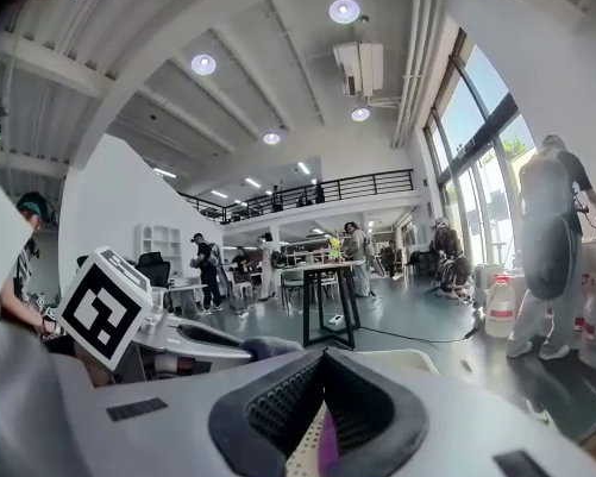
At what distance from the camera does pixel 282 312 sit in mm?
2810

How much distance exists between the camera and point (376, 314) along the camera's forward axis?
6.606 ft

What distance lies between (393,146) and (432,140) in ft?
5.716

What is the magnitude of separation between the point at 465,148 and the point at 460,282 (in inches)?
96.96

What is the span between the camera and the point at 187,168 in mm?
7301

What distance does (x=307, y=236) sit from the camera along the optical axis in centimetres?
732.6

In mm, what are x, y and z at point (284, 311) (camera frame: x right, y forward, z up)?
(-242, 2881, -1212)

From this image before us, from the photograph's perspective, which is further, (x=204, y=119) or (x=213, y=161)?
(x=213, y=161)

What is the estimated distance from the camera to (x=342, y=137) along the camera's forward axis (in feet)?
19.793

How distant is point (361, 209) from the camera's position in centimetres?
557.8

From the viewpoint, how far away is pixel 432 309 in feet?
5.724

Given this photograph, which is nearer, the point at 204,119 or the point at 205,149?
the point at 204,119

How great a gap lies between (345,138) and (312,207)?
281.4 cm

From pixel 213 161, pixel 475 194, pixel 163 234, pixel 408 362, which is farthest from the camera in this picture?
pixel 213 161

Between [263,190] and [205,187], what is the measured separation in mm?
2695

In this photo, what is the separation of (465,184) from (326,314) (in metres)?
3.702

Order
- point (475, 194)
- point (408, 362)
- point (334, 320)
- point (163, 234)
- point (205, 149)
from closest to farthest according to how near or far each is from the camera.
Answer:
point (408, 362)
point (334, 320)
point (475, 194)
point (163, 234)
point (205, 149)

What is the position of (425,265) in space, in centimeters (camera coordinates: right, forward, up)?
(349.0, 416.0, -68.9)

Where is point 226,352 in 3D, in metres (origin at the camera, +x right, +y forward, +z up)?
(-0.075, 0.156, -0.111)

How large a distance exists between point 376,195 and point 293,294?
13.037 feet

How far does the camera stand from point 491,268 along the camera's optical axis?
1186 mm

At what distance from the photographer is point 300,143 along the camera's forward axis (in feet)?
21.226

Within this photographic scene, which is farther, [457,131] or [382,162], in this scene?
[382,162]
